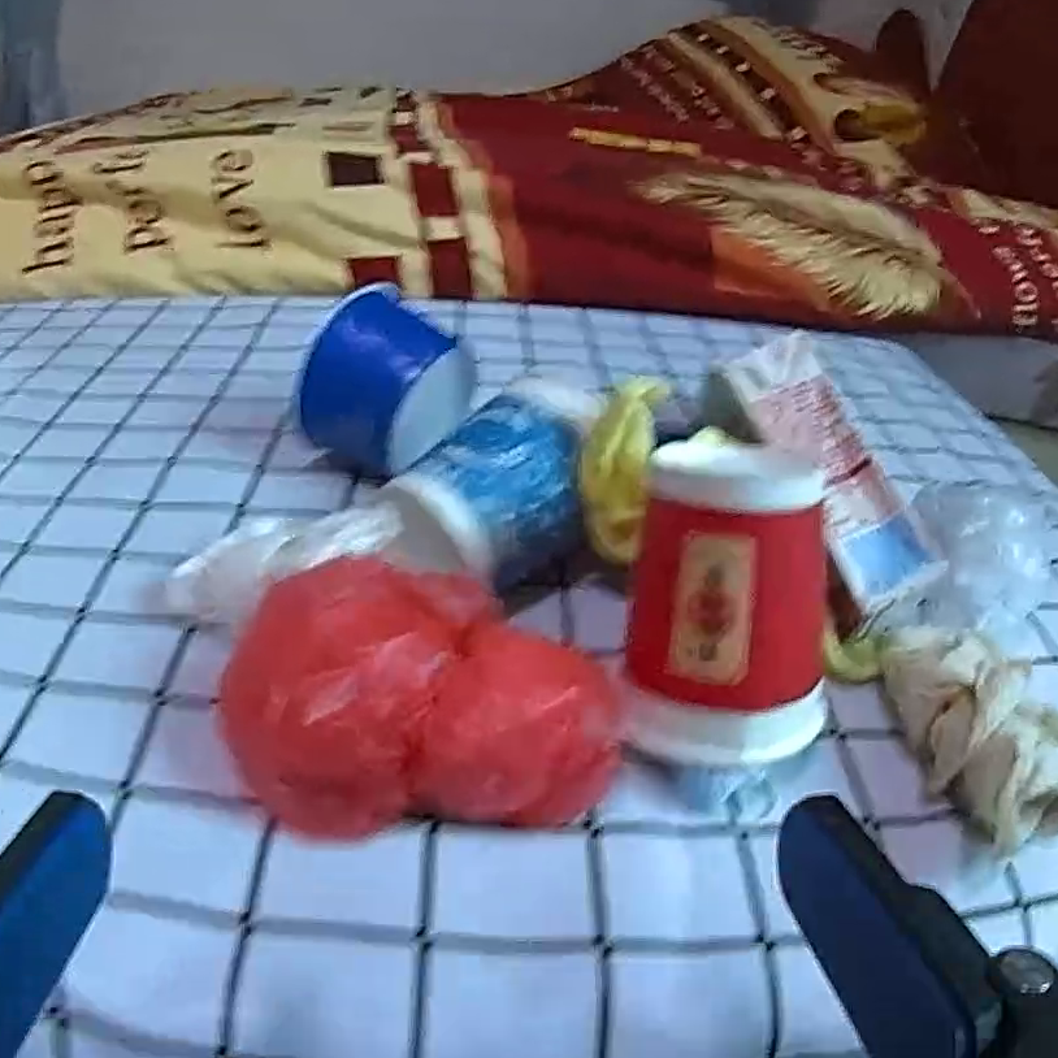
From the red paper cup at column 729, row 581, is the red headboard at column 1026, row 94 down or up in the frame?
up
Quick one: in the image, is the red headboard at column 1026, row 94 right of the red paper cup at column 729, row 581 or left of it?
right
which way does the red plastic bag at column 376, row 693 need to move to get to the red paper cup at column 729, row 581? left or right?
right
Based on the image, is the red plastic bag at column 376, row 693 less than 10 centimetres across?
Yes
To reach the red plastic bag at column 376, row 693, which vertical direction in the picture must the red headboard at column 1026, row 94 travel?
down
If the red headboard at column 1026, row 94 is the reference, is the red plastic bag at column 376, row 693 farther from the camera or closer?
closer
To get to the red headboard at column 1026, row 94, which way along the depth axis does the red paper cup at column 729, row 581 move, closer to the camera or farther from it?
farther
